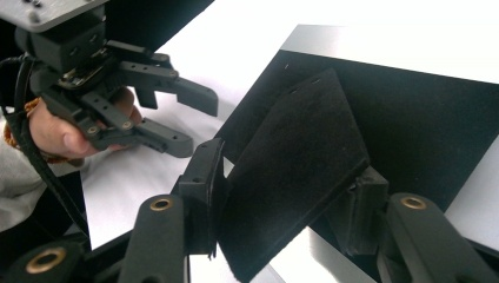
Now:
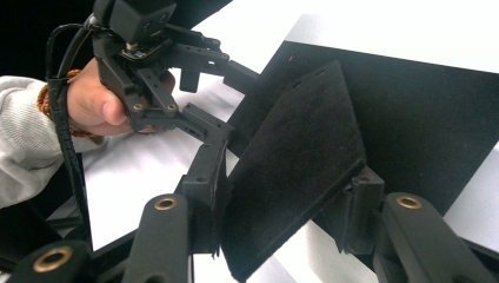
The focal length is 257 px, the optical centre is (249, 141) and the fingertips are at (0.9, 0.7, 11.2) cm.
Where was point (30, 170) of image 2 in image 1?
[13, 197]
